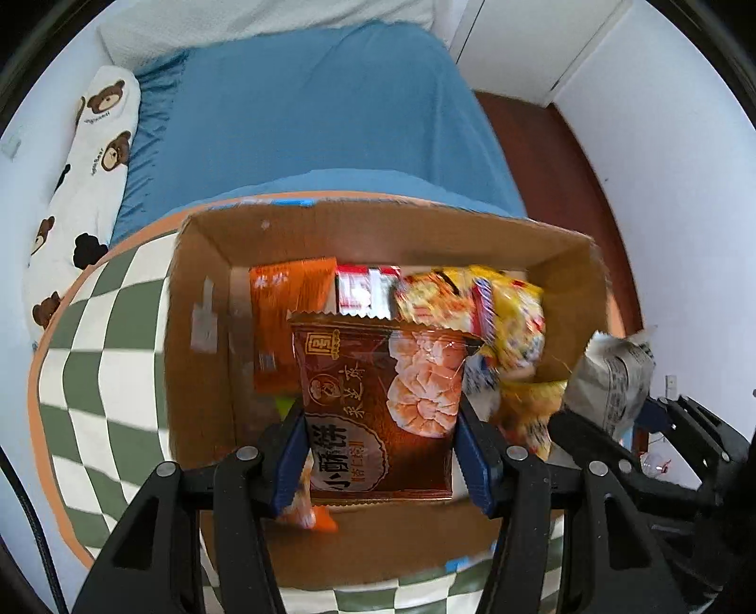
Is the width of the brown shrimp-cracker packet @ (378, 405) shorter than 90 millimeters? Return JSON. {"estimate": true}
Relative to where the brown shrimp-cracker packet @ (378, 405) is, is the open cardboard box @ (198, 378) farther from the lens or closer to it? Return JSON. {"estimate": "farther"}
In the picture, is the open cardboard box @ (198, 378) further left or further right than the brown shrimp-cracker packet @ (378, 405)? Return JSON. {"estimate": "left"}
